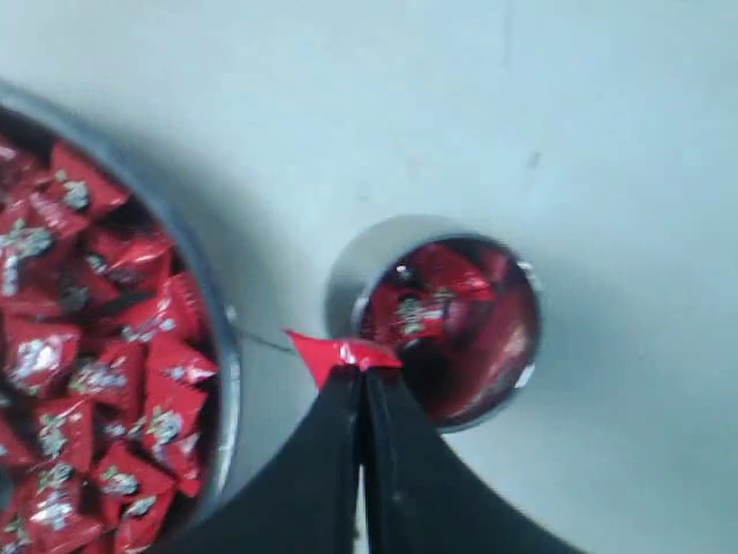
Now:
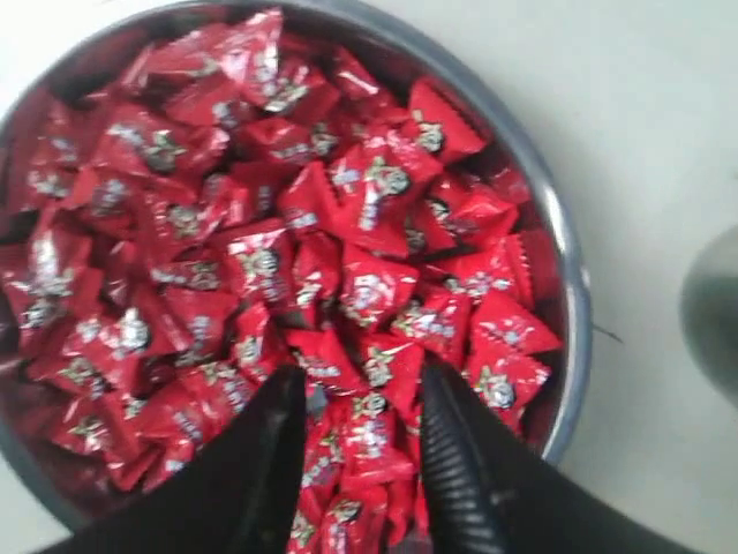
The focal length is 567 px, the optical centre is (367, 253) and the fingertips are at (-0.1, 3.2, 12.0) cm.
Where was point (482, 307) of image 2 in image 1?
[152, 350]
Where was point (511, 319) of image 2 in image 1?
[176, 356]
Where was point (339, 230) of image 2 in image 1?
out of view
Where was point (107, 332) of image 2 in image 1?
out of view
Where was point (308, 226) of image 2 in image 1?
out of view
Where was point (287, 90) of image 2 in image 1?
out of view
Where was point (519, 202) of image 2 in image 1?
[169, 246]
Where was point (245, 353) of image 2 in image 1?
out of view
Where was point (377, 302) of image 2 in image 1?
[43, 367]
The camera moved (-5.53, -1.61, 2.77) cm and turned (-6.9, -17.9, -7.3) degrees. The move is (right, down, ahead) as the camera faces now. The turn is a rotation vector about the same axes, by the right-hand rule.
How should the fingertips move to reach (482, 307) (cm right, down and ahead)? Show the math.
Match in image 1: (152, 350)
Lens distortion: small
With the camera's turn undone = (152, 350) rotated by (6.9, 17.9, 7.3) degrees = (334, 261)
Shift in x = 334 - 482 = -148 px
Pixels from centre = 334 - 367 = -33 px
Depth = (focal length * move right - pixels from centre * move ahead) / shift = (567 * (-5.53) - (-33) * 2.77) / (-148) = (-3135.51 - (-91.41)) / (-148) = -3044.1 / (-148) = 20.6 cm
Right of the camera = (x - centre x) * depth / focal length = (482 - 367) * 20.6 / 567 = 4.2 cm
Down from the camera = (y - centre y) * depth / focal length = (307 - 253) * 20.6 / 567 = 2.0 cm
From the fingertips = (right, down, depth) - fingertips = (4.2, 2.0, 20.6) - (-0.1, 3.2, 12.0) = (4.3, -1.2, 8.6) cm
If I closed now, would that point be between the fingertips? no
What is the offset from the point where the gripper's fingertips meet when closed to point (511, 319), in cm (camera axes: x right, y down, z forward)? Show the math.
Match in image 1: (176, 356)
Lens distortion: small
With the camera's turn undone = (176, 356) rotated by (6.9, 17.9, 7.3) degrees = (354, 270)
Shift in x = 354 - 511 = -157 px
Pixels from centre = 354 - 367 = -13 px
Depth = (focal length * move right - pixels from centre * move ahead) / shift = (567 * (-5.53) - (-13) * 2.77) / (-157) = (-3135.51 - (-36.01)) / (-157) = -3099.5 / (-157) = 19.7 cm
Right of the camera = (x - centre x) * depth / focal length = (511 - 367) * 19.7 / 567 = 5.0 cm
Down from the camera = (y - centre y) * depth / focal length = (319 - 253) * 19.7 / 567 = 2.3 cm
From the fingertips = (right, down, depth) - fingertips = (5.0, 2.3, 19.7) - (-0.1, 3.2, 12.0) = (5.1, -0.9, 7.7) cm
If I closed now, would that point be between the fingertips? no
